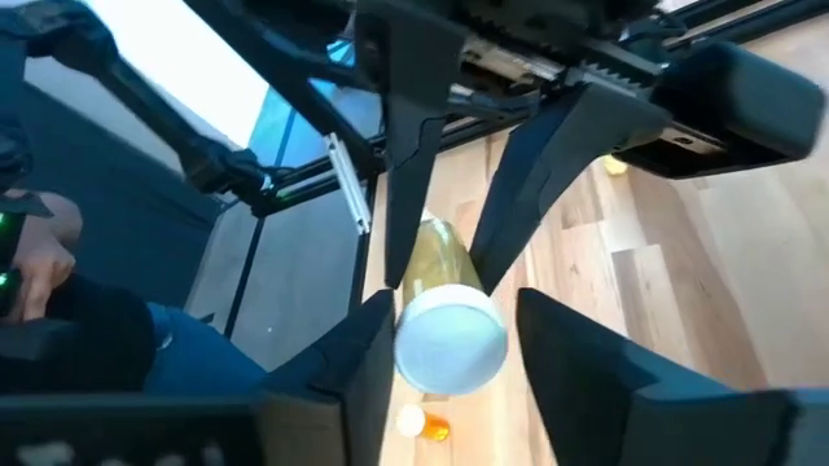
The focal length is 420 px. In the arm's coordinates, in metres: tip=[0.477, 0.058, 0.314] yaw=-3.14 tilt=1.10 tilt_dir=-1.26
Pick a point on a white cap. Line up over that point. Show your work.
White cap: pixel (450, 341)
Where the gripper would land: (464, 305)
Error right in the picture ≈ -0.001 m
Error up in the picture ≈ -0.012 m
Picture right, in the arm's axes = (cos(yaw), sin(yaw)) = (cos(-3.14), sin(-3.14)) = (-1.000, -0.002)
Picture up, in the arm's axes = (-sin(yaw), cos(yaw)) = (0.002, -1.000)
Move = error right × picture right + error up × picture up = -0.001 × (-1.000, -0.002) + (-0.012) × (0.002, -1.000) = (0.001, 0.012) m
New position = tip + move = (0.477, 0.058) + (0.001, 0.012) = (0.478, 0.070) m
Length of the move = √(0.001² + 0.012²) = 0.012 m
Lined up before moving (within 0.02 m)? 0.012 < 0.02, so yes
